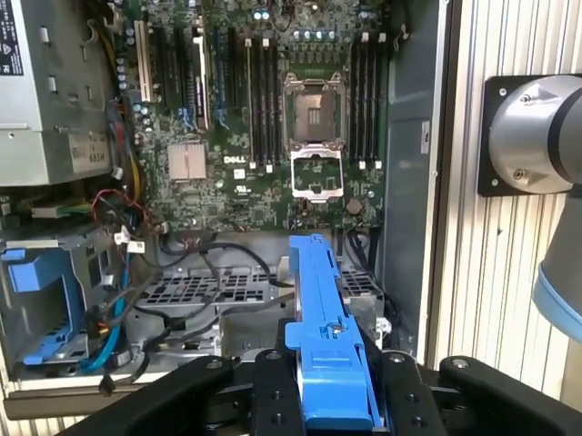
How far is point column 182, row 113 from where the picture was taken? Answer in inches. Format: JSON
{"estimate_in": 16.9}

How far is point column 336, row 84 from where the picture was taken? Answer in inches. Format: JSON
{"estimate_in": 17.4}

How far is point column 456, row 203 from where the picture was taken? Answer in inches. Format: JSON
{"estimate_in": 20.5}

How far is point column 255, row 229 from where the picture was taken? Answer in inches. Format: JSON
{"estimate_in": 18.9}

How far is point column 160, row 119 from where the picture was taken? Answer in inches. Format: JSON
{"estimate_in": 17.3}

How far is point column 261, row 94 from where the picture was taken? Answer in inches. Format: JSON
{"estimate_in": 17.2}

